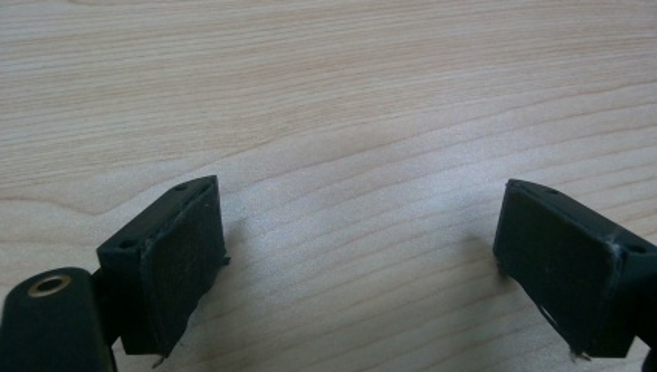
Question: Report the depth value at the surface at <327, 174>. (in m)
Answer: 0.110 meters

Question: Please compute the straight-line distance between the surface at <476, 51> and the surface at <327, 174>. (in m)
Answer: 0.083 meters

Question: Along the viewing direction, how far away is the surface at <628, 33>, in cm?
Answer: 14.0 centimeters

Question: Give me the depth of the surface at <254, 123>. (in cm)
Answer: 11.9 centimeters

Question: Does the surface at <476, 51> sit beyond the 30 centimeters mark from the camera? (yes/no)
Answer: No

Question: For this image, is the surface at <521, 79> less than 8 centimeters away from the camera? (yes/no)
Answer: No

